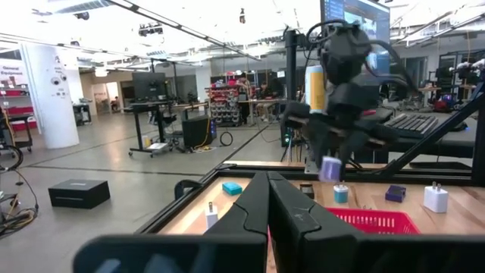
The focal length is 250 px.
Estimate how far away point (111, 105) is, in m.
5.46
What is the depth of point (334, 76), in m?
0.42
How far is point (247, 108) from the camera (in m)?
5.49
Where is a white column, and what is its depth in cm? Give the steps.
Pixel: (41, 56)
Opposite edges: (40, 45), (63, 147)
Apparent span = √((63 - 40)² + (147 - 45)²) = 105 px
Physical span ≈ 185.4 cm
Distance from the camera = focal length · physical span / apparent span = 250 · 185.4 / 105 = 441.4 cm
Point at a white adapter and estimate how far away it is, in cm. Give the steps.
Pixel: (435, 203)
Opposite edges: (435, 211), (436, 185)
Apparent span = √((436 - 435)² + (211 - 185)²) = 26 px
Physical span ≈ 5.7 cm
Distance from the camera = focal length · physical span / apparent span = 250 · 5.7 / 26 = 54.8 cm
